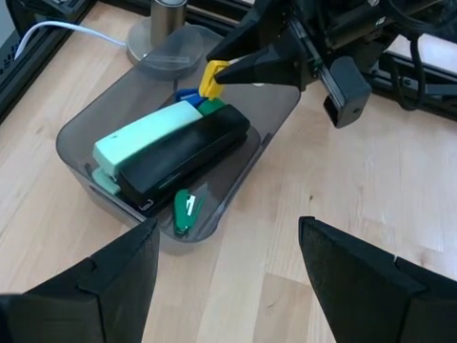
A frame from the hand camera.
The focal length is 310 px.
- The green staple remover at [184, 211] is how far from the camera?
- Somewhere near 0.282m.
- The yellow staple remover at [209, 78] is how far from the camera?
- Somewhere near 0.287m.
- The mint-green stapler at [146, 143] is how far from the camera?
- Somewhere near 0.264m.
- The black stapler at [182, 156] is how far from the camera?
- Somewhere near 0.264m.
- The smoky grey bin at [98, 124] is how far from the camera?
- Somewhere near 0.255m.
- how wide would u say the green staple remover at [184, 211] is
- About 0.023m across.
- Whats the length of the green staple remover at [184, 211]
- It comes to about 0.039m.
